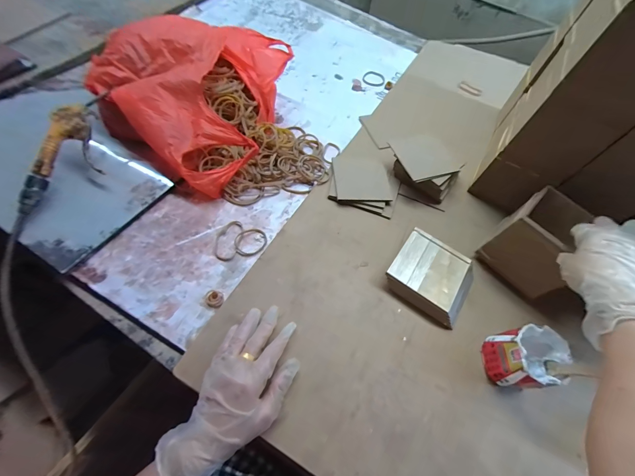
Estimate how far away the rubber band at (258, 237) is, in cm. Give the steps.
Edges: (234, 242), (267, 242)
Physical size ~ 5.5 cm
Apparent size = 267 - 234 = 33 px
Focal length ~ 280 px
Distance from the camera = focal length * physical size / apparent size = 280 * 5.5 / 33 = 46.7 cm
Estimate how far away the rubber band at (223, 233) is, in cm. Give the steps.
Edges: (233, 220), (221, 261)
Physical size ~ 6.8 cm
Apparent size = sqrt((233 - 221)**2 + (261 - 220)**2) = 43 px
Distance from the camera = focal length * physical size / apparent size = 280 * 6.8 / 43 = 44.3 cm
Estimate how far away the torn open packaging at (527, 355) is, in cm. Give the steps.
Edges: (481, 355), (571, 355)
Physical size ~ 12.2 cm
Apparent size = 571 - 481 = 90 px
Distance from the camera = focal length * physical size / apparent size = 280 * 12.2 / 90 = 38.0 cm
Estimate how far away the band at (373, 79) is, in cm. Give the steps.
Edges: (362, 76), (384, 82)
Physical size ~ 6.2 cm
Apparent size = sqrt((384 - 362)**2 + (82 - 76)**2) = 23 px
Distance from the camera = focal length * physical size / apparent size = 280 * 6.2 / 23 = 75.5 cm
